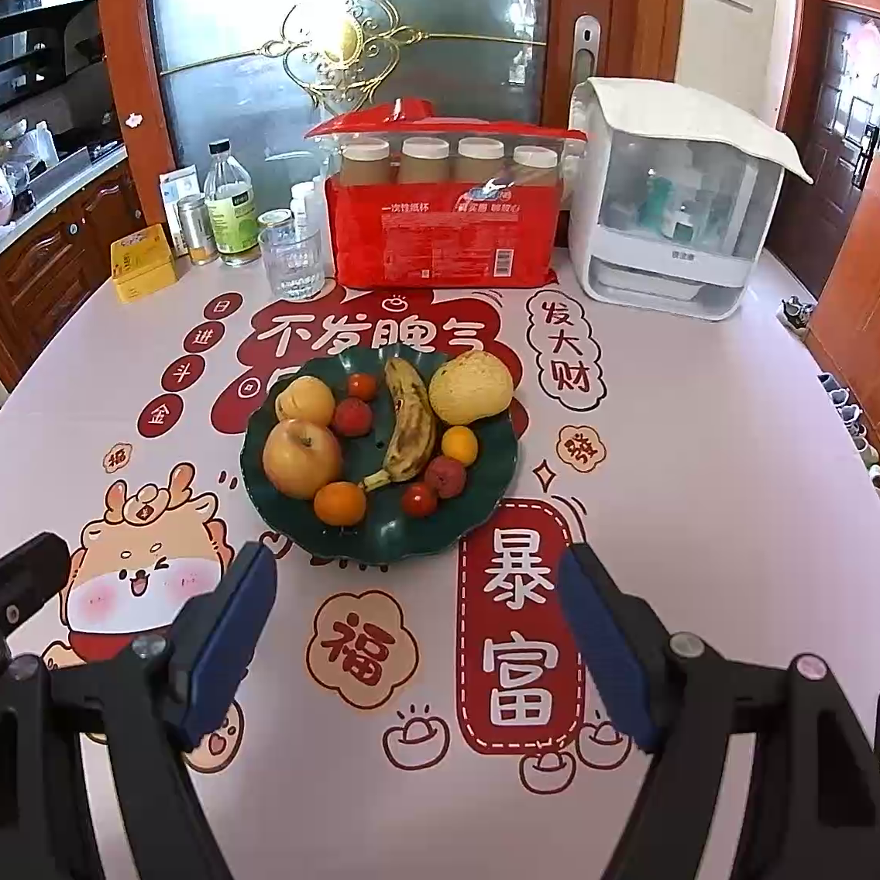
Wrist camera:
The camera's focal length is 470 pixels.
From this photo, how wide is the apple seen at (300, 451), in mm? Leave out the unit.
63
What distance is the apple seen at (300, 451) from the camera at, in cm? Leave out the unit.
35.5
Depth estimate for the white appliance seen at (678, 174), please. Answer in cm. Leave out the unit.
44.4
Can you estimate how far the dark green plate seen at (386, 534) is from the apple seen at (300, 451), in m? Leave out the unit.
0.093
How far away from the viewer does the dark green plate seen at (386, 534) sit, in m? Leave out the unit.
0.363
